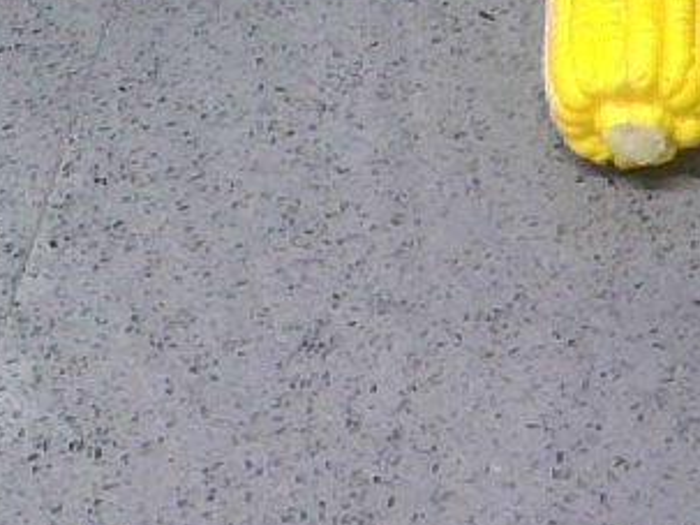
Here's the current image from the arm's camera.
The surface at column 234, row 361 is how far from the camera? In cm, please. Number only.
30.3

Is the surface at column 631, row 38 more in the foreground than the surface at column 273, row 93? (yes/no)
Yes.

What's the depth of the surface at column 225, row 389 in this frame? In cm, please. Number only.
29.8

